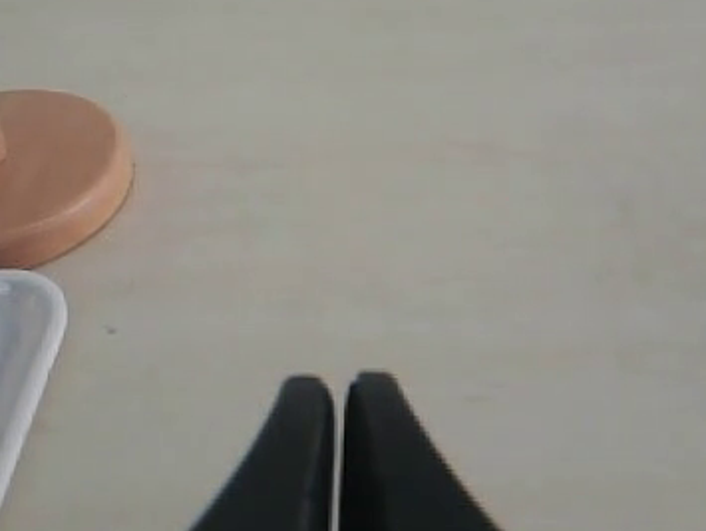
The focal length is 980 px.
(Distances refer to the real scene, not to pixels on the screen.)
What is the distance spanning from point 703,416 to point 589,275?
0.076 m

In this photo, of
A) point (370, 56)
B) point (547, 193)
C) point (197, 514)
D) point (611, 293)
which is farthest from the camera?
point (370, 56)

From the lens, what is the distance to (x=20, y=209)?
41.2 cm

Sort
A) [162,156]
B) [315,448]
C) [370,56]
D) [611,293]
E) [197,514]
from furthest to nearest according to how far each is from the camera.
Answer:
1. [370,56]
2. [162,156]
3. [611,293]
4. [197,514]
5. [315,448]

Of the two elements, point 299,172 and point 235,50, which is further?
point 235,50

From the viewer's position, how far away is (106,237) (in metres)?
0.427

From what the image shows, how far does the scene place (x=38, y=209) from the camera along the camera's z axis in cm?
41.1

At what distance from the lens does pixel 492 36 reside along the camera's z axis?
0.552 meters

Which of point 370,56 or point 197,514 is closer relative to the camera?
point 197,514

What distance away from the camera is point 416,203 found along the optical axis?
43.5 centimetres

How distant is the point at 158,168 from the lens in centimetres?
46.7

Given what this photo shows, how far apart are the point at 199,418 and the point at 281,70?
247 millimetres

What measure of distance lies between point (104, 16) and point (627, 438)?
0.417m

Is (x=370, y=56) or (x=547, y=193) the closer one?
(x=547, y=193)

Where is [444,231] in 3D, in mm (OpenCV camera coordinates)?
(39, -14, 418)

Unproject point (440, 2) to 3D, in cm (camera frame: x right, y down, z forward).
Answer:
(5.4, -16.1, 58.9)

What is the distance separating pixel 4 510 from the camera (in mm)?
322

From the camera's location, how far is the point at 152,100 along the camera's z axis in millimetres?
517

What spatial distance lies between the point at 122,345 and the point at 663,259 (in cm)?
21.6

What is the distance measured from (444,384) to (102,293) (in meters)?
0.145

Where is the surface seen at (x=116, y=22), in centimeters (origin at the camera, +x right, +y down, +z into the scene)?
(-14.5, -14.8, 59.0)

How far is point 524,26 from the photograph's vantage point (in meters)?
0.559

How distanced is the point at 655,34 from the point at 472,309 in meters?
0.250
